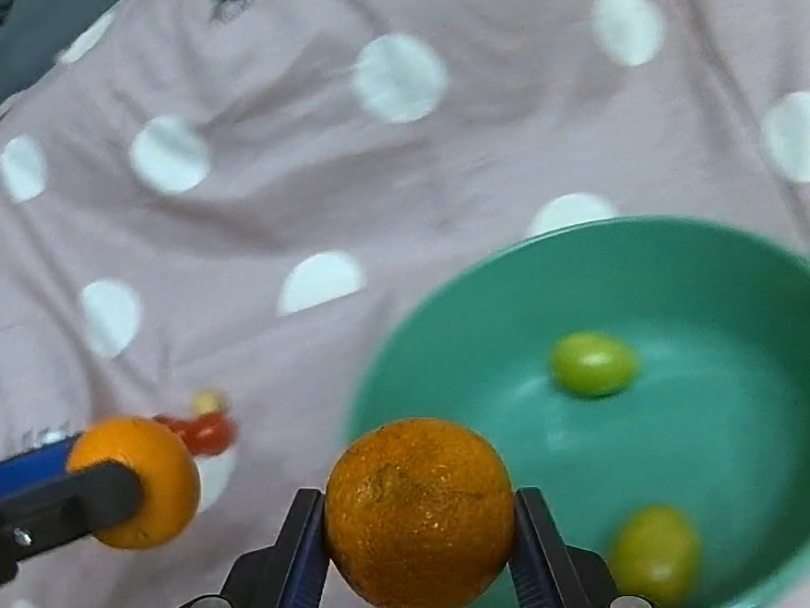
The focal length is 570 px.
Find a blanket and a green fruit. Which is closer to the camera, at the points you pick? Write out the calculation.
Blanket: pixel (460, 38), depth ≈ 38.7 cm
Green fruit: pixel (589, 363), depth ≈ 27.4 cm
Compare the depths: 27.4 < 38.7
Answer: green fruit
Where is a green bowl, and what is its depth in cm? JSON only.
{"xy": [747, 422], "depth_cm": 23.4}
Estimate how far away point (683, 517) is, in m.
0.191
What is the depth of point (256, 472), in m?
0.353
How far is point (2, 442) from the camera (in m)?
0.440
